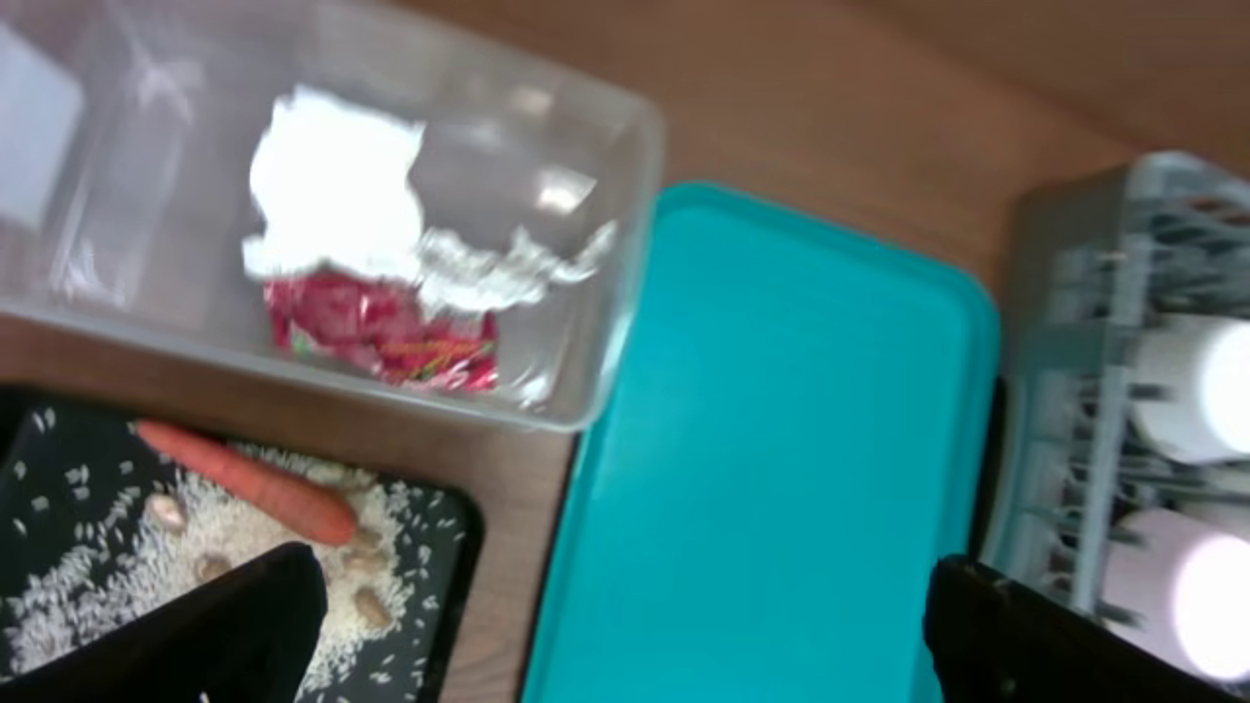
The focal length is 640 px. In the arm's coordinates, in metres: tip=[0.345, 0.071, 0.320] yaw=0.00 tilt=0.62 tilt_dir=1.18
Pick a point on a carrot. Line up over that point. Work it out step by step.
Carrot: at (305, 506)
Spot straight below the gripper: (488, 457)
Gap right in the picture ≈ -0.100 m
Gap up in the picture ≈ -0.026 m
Picture right, in the arm's axes = (cos(yaw), sin(yaw)) = (cos(0.00), sin(0.00)) = (1.000, 0.000)
Picture up, in the arm's axes = (-sin(yaw), cos(yaw)) = (0.000, 1.000)
Move = gap right · picture right + gap up · picture up = -0.100 · (1.000, 0.000) + (-0.026) · (0.000, 1.000) = (-0.100, -0.026) m
Target = tip + move = (0.345, 0.071) + (-0.100, -0.026) = (0.245, 0.045) m
Distance to move = √((-0.100)² + (-0.026)²) = 0.103 m
Already lined up (within 0.02 m)? 0.103 ≥ 0.02, so no
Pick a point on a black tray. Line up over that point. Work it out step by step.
Black tray: at (88, 438)
Spot straight below the gripper: (488, 457)
Gap right in the picture ≈ -0.219 m
Gap up in the picture ≈ 0.009 m
Picture right, in the arm's axes = (cos(yaw), sin(yaw)) = (cos(0.00), sin(0.00)) = (1.000, 0.000)
Picture up, in the arm's axes = (-sin(yaw), cos(yaw)) = (0.000, 1.000)
Move = gap right · picture right + gap up · picture up = -0.219 · (1.000, 0.000) + 0.009 · (0.000, 1.000) = (-0.219, 0.009) m
Target = tip + move = (0.345, 0.071) + (-0.219, 0.009) = (0.126, 0.080) m
Distance to move = √((-0.219)² + 0.009²) = 0.219 m
Already lined up (within 0.02 m)? 0.219 ≥ 0.02, so no
